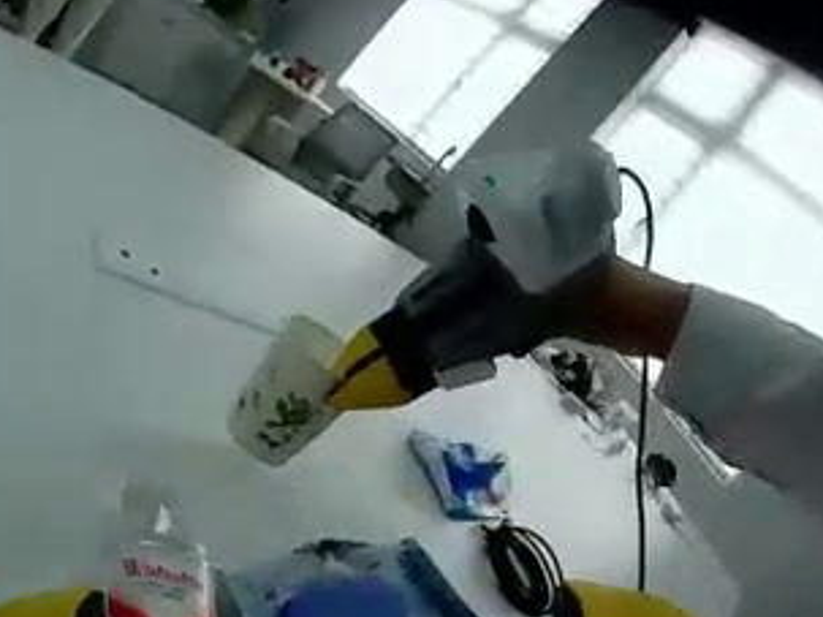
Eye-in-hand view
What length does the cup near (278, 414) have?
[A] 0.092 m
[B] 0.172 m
A
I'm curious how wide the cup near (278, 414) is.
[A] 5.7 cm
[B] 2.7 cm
A
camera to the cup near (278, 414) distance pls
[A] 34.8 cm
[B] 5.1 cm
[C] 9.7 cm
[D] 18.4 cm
A
